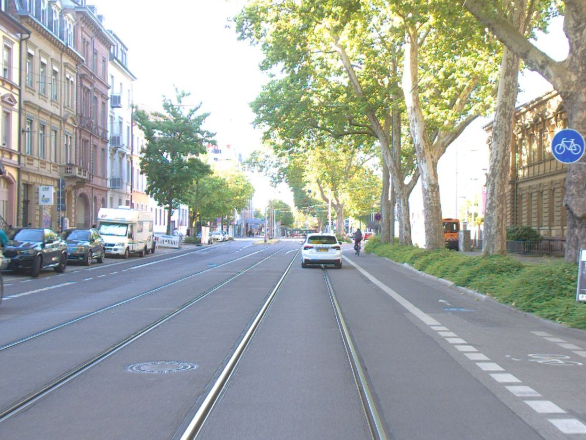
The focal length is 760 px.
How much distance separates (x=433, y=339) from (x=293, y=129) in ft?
157

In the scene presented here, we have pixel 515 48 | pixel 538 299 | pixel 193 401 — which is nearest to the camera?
pixel 193 401

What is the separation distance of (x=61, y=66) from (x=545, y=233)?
34.1 meters

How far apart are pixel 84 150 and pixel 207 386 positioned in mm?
52600

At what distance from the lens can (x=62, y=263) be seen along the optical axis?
31.0 meters

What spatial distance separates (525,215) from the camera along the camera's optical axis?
55.3 meters

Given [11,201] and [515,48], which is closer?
[515,48]

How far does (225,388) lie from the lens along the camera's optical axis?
25.1ft

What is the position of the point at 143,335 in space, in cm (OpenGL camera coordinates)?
(-218, -160, -1119)

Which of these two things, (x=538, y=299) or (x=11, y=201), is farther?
(x=11, y=201)

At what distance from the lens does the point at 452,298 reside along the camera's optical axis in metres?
18.4

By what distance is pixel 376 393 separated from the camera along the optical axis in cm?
727

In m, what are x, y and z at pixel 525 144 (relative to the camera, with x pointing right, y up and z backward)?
(17.29, 5.38, -55.75)

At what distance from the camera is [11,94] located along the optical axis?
4318cm

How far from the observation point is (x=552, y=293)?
14398 mm

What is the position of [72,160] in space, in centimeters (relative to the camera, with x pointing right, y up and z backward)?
(-1542, 393, -5420)

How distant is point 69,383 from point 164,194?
6436cm

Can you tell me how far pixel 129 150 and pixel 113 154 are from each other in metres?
6.09

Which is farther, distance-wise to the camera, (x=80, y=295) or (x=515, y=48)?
(x=80, y=295)

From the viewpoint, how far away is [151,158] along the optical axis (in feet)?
233

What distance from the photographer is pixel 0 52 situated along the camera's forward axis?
41548mm

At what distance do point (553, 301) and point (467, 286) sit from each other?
7.13 m

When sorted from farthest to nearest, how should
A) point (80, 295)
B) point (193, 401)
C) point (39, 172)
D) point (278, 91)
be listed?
point (278, 91), point (39, 172), point (80, 295), point (193, 401)
